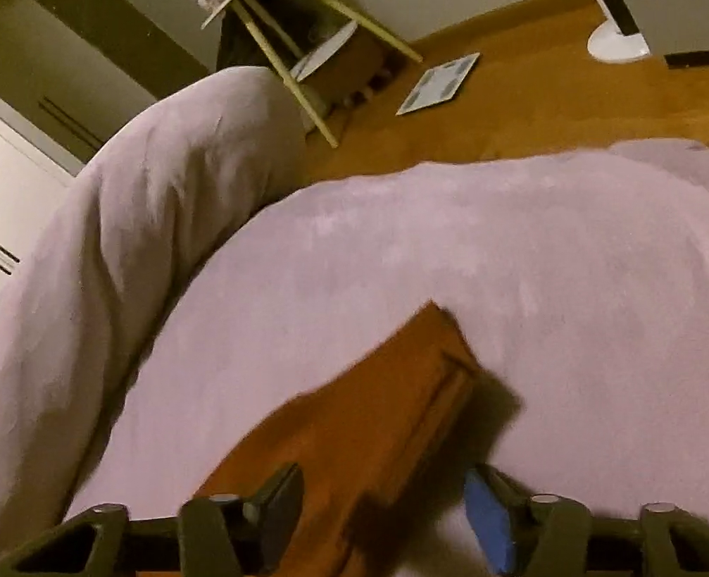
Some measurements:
Operator: Give me the depth of the point at (594, 363).
Robot: 13.8 cm
Operator: Find the depth of the point at (512, 84).
Robot: 127.4 cm
Operator: Give me the depth of the point at (138, 364).
Robot: 44.2 cm
